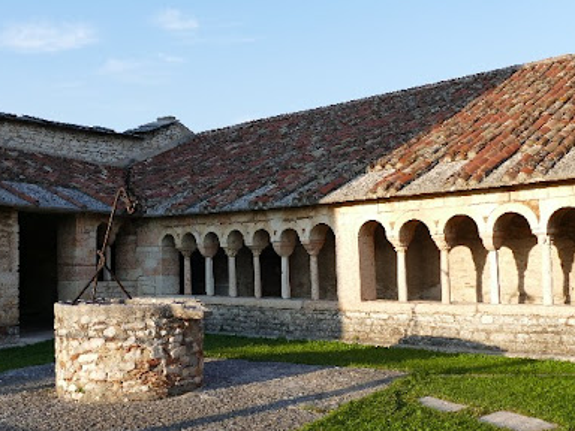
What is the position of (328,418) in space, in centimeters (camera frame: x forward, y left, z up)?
(635, -39, -195)

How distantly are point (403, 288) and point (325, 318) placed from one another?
1559 mm

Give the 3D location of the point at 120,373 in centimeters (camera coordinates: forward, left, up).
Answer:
(713, 185, -175)

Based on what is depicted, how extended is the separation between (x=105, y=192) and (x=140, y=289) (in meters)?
2.40

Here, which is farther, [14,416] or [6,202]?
[6,202]

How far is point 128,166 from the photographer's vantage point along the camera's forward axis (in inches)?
732

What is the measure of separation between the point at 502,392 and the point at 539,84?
820 cm

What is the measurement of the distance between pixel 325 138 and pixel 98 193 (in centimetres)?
528

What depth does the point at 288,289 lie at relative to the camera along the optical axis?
12.9m

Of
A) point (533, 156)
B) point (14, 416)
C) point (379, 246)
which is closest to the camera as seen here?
point (14, 416)

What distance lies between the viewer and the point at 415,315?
11.2 metres

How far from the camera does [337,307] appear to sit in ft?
39.5

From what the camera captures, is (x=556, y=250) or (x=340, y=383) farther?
(x=556, y=250)

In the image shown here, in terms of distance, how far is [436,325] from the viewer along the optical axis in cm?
1099

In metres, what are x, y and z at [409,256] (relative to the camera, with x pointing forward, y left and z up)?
(13.42, -2.40, -0.83)

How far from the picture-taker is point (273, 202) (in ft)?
40.7

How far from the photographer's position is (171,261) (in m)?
14.7

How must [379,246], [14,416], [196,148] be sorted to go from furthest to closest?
[196,148] > [379,246] > [14,416]

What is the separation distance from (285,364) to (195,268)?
7.14m

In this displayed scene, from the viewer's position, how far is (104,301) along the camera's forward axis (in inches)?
337

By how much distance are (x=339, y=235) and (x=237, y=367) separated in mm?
3611

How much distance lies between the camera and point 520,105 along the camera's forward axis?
12918 millimetres

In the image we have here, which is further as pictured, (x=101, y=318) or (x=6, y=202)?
(x=6, y=202)
